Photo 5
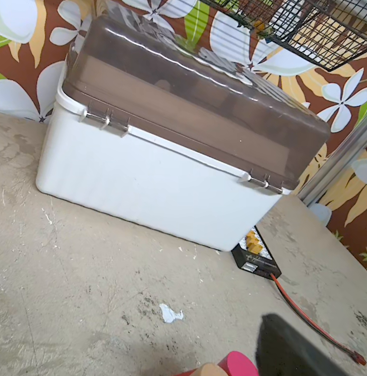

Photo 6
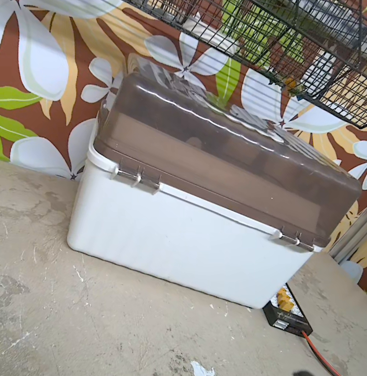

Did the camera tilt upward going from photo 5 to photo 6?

yes

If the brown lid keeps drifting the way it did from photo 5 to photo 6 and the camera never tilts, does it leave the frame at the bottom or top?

bottom

